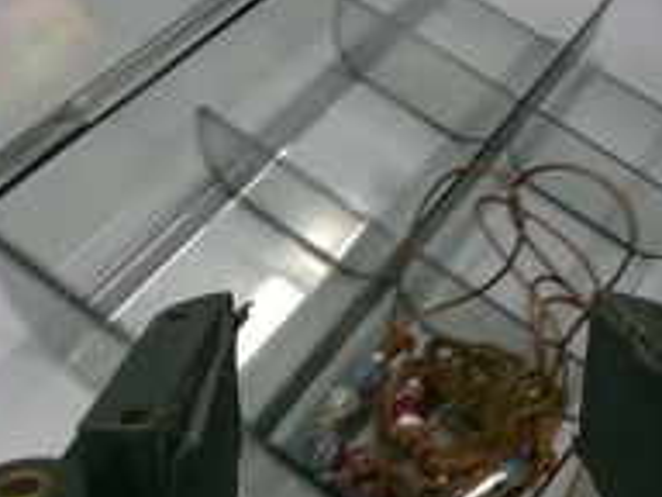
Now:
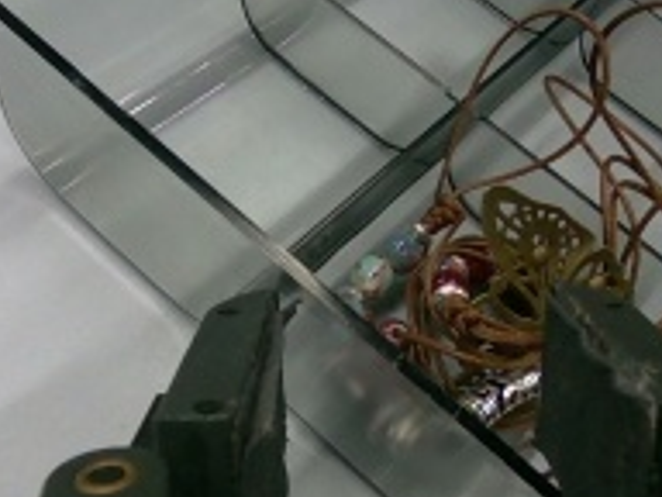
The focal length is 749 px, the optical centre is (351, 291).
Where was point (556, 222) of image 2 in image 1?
[490, 354]
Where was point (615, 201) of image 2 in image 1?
[543, 321]
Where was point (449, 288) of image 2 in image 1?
[405, 418]
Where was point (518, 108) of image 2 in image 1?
[459, 215]
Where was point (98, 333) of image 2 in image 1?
hidden
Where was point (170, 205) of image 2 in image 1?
hidden
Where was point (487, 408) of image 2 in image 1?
out of view
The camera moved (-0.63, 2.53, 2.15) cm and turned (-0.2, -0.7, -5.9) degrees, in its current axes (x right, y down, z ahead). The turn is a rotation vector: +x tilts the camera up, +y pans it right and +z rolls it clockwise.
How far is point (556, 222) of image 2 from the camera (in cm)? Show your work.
Match in image 1: (490, 354)
Lens distortion: small
Corrected for the turn = (490, 354) rotated by (0.2, 0.7, 5.9) degrees = (492, 366)
Shift in y = 366 - 222 = 144 px
Pixels from centre = 366 - 291 = 75 px
Depth = (focal length · move down - pixels from centre · move ahead) / shift = (749 · 2.53 - 75 · 2.15) / 144 = (1894.97 - 161.25) / 144 = 1733.72 / 144 = 12.0 cm
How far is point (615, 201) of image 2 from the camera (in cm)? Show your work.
Match in image 1: (543, 321)
Lens distortion: small
Corrected for the turn = (543, 321) rotated by (0.2, 0.7, 5.9) degrees = (549, 339)
Shift in y = 339 - 201 = 138 px
Pixels from centre = 339 - 291 = 48 px
Depth = (focal length · move down - pixels from centre · move ahead) / shift = (749 · 2.53 - 48 · 2.15) / 138 = (1894.97 - 103.2) / 138 = 1791.77 / 138 = 13.0 cm
